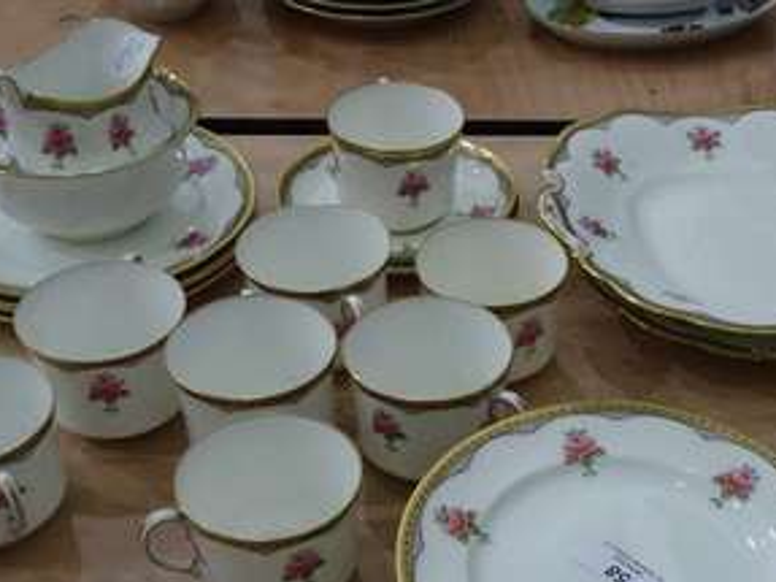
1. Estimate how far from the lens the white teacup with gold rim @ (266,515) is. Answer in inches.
31.1
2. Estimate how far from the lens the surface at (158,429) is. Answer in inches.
32.6
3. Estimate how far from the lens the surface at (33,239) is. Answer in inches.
35.3
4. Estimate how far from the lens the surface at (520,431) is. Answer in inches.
31.0
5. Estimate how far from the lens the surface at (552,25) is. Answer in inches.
43.9
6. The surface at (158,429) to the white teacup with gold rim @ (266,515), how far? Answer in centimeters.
7.3
